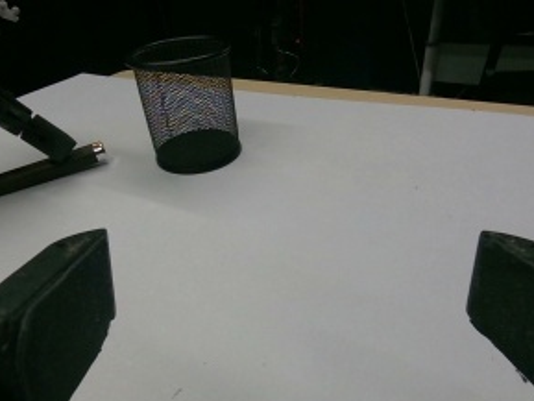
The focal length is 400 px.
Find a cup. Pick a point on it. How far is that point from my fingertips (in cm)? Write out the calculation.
Where the fingertips would meet: at (286, 244), depth: about 11.2 cm
Cup: at (180, 67), depth: about 30.4 cm
Ahead = object depth - fingertip depth = 30.4 - 11.2 = 19.2 cm
Right of the fingertips: about -6.5 cm
Down from the fingertips: about -12.3 cm
Distance = sqrt(ahead^2 + right^2 + down^2) = sqrt(19.2^2 + (-6.5)^2 + (-12.3)^2) = 23.7 cm
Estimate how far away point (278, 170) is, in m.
0.352
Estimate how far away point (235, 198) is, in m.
0.322
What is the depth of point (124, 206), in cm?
33.0
